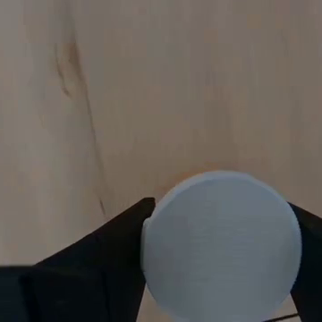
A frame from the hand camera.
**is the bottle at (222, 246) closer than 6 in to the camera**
Yes.

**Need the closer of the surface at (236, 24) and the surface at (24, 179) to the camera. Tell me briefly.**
It looks like the surface at (236, 24) is nearer.

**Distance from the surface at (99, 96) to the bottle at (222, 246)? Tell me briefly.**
Around 4.1 in, point to point.

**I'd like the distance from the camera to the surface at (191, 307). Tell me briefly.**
3.1 in, roughly.

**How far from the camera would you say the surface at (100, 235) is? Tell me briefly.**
Estimated at 3.0 in.

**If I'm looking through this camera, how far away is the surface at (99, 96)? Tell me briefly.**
Somewhere near 5.9 in.

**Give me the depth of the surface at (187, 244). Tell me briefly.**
Its depth is about 3.1 in.

